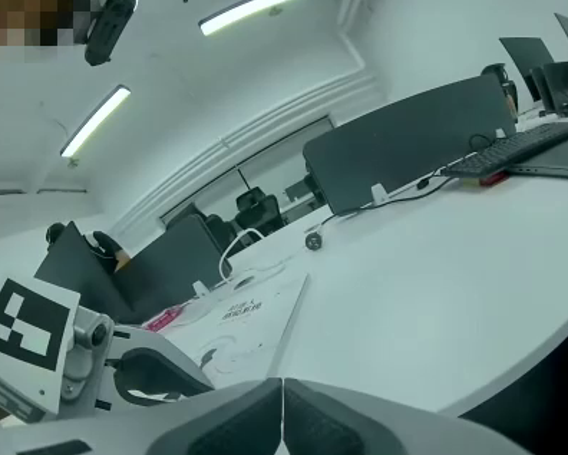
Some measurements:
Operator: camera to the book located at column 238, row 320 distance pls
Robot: 32.9 cm, roughly.
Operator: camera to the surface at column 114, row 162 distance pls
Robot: 320.4 cm, roughly.
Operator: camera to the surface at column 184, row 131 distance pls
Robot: 316.2 cm, roughly.
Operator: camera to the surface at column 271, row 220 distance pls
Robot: 247.6 cm, roughly.
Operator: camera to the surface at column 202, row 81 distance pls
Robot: 300.7 cm, roughly.
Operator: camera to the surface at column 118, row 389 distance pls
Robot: 11.2 cm, roughly.
